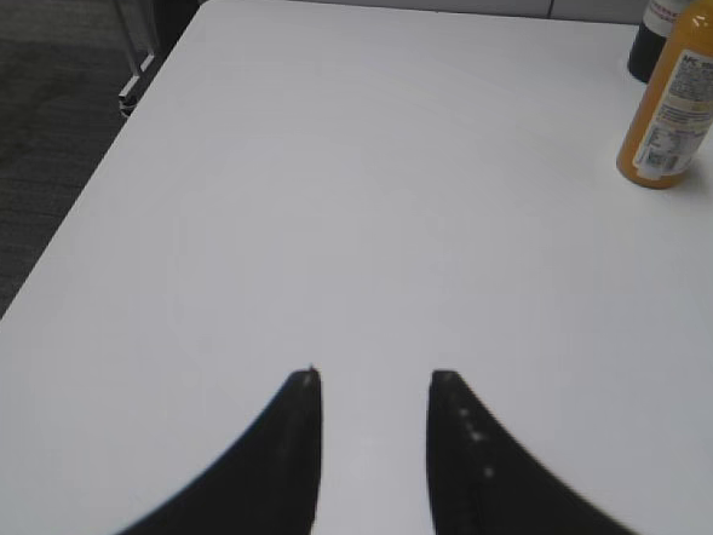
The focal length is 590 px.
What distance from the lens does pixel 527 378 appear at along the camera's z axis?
38.1cm

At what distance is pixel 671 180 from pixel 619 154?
0.149 ft

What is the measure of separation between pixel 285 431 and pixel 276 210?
1.328 feet

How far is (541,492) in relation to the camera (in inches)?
3.00

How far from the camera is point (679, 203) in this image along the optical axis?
469 millimetres

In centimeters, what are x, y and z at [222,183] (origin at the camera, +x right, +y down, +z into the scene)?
(-11.5, -7.2, 51.0)

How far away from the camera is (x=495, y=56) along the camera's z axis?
0.61 meters

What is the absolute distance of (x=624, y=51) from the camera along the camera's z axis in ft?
1.99

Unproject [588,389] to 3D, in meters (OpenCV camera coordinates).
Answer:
(0.146, 0.076, 0.374)

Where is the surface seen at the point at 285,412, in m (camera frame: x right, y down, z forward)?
(-0.012, 0.024, 0.098)

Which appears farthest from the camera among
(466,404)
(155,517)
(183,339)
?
(183,339)

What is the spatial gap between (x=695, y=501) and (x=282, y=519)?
1.091ft

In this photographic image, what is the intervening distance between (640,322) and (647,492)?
116 millimetres

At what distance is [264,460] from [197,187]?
45.3 centimetres

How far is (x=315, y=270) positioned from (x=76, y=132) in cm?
137.2

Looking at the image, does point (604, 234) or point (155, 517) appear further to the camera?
point (604, 234)

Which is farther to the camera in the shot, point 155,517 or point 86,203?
point 86,203

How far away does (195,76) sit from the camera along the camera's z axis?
616 millimetres

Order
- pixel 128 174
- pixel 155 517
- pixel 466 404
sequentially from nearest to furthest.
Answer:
1. pixel 155 517
2. pixel 466 404
3. pixel 128 174

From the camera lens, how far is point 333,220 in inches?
18.74

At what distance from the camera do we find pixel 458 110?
0.56m

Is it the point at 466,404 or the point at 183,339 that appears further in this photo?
the point at 183,339

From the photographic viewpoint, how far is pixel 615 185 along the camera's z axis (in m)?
0.48
